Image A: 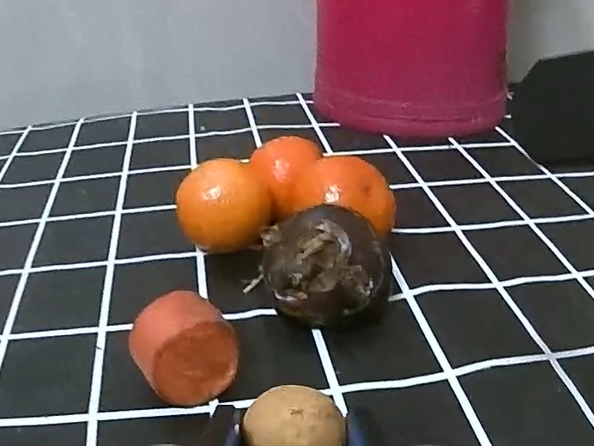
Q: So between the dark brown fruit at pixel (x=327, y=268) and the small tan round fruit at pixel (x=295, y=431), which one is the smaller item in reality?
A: The small tan round fruit.
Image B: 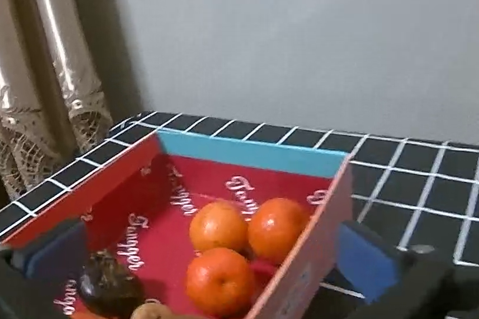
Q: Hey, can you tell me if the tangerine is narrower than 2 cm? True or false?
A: False.
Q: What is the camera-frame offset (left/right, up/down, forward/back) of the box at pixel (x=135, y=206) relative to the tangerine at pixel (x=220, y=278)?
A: Left by 6.7 cm; up by 1.9 cm; forward by 11.5 cm.
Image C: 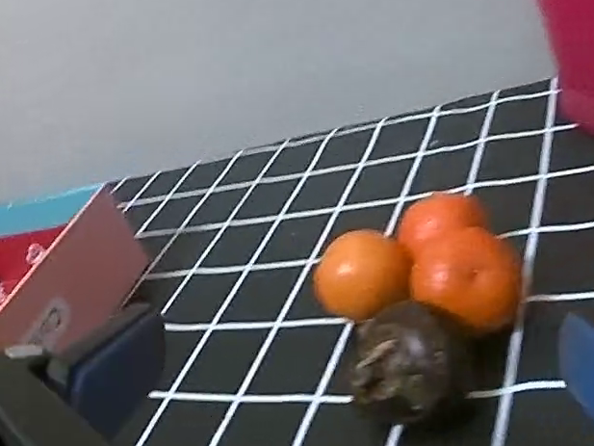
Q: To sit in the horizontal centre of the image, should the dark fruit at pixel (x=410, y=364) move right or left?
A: Left.
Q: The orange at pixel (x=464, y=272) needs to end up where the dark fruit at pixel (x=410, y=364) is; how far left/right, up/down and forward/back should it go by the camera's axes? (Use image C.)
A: Left by 2.1 cm; down by 2.7 cm; back by 2.4 cm.
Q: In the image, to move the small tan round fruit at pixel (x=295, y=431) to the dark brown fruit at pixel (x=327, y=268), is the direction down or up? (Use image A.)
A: Up.
